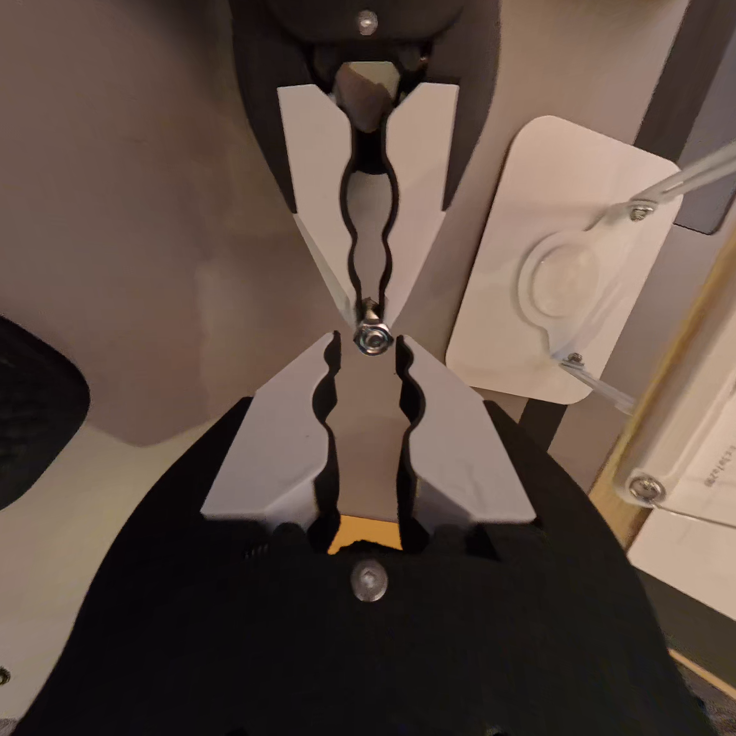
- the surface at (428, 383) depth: 10.1 cm.
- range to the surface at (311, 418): 8.7 cm.
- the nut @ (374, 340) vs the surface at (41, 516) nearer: The nut @ (374, 340).
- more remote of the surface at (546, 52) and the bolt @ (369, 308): The surface at (546, 52).
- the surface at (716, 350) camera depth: 11.7 cm.
